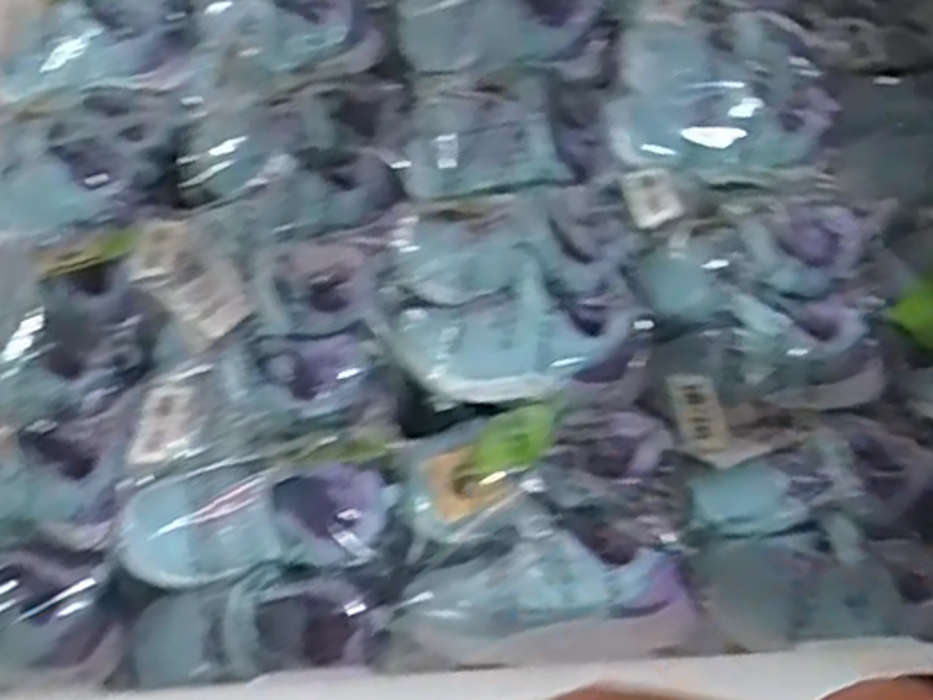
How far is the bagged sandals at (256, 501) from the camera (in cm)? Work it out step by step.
Endpoints: (115, 531), (395, 492)
Physical size ≈ 16.7 cm
Apparent size = √((395 − 115)² + (531 − 492)²) = 283 px
Focal length ≈ 1080 px
Distance = focal length × physical size / apparent size = 1080 × 16.7 / 283 = 63.7 cm
